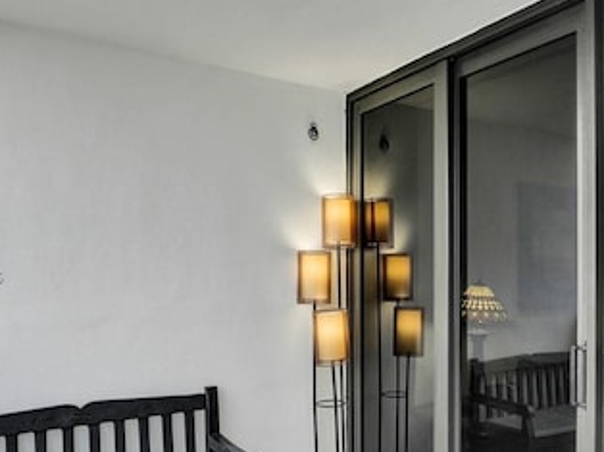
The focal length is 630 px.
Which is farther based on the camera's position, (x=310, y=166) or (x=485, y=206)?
(x=310, y=166)

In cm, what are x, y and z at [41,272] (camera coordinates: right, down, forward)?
(-120, 23, 310)

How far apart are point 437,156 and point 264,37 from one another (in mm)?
1016

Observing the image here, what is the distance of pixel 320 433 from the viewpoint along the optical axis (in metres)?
3.73

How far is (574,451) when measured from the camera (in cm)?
236

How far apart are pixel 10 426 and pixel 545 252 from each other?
2459 mm

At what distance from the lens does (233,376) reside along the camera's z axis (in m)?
3.50

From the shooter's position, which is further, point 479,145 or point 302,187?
point 302,187

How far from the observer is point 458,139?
3124 mm

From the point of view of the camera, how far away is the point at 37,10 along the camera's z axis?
9.67ft

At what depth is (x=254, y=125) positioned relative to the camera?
3677 mm

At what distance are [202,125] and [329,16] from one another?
1002 mm

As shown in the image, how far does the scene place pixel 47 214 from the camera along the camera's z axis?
313cm

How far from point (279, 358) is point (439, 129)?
157 centimetres

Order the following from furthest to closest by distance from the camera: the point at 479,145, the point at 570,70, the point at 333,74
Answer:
the point at 333,74 → the point at 479,145 → the point at 570,70

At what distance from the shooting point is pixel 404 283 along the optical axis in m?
3.44

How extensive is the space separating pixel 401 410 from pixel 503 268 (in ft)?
3.74

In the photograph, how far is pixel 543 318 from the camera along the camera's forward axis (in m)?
2.56

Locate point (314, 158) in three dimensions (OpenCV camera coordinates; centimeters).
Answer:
(9, -39, 385)

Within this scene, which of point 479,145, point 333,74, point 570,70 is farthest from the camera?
point 333,74

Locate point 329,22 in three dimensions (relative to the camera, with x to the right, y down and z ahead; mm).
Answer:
(138, -904, 2926)

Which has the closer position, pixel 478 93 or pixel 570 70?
pixel 570 70

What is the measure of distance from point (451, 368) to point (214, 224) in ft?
4.85
